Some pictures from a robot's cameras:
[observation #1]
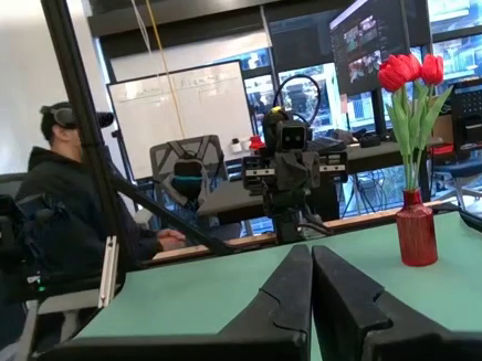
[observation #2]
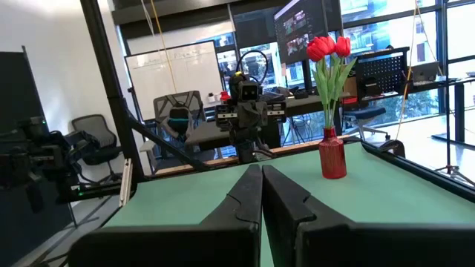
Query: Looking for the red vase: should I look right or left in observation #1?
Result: right
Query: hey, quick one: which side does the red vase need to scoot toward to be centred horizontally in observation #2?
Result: left
